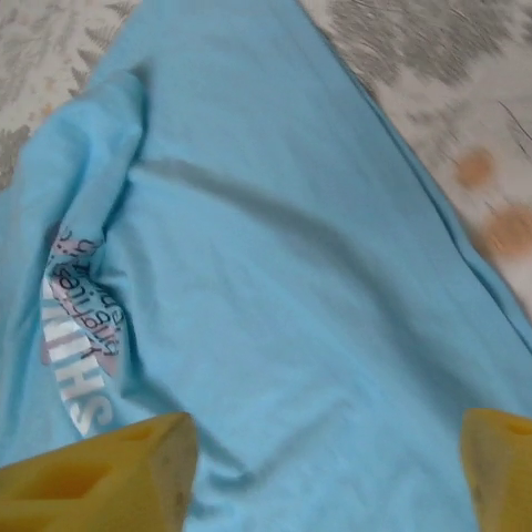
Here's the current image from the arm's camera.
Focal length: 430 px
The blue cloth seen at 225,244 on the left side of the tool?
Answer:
Yes.
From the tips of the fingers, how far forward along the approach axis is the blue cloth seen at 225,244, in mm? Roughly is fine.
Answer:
207 mm.
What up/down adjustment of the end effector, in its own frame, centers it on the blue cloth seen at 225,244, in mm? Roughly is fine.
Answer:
41 mm down.
